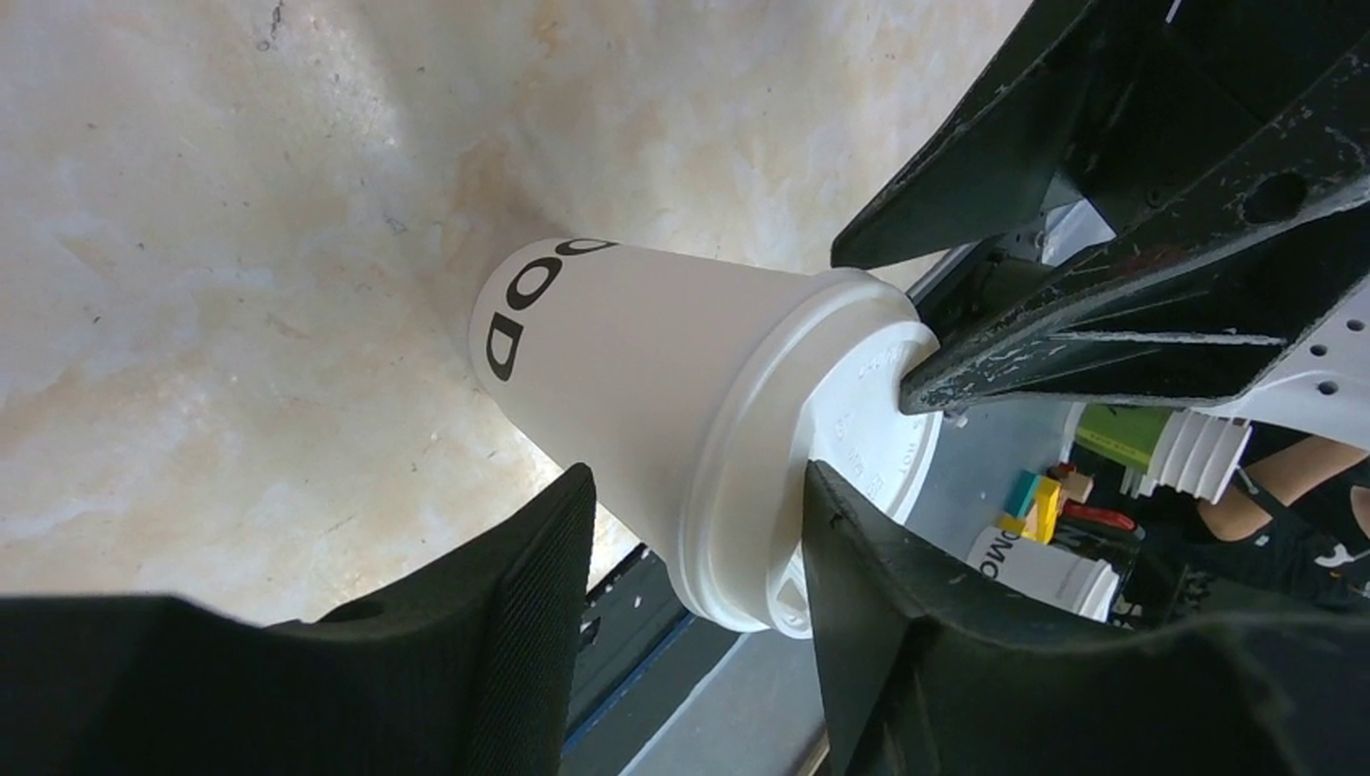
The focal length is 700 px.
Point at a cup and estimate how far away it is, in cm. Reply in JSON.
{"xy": [630, 364], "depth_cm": 15.7}
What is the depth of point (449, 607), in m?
0.073
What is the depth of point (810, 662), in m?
0.498
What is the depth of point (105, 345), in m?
0.152
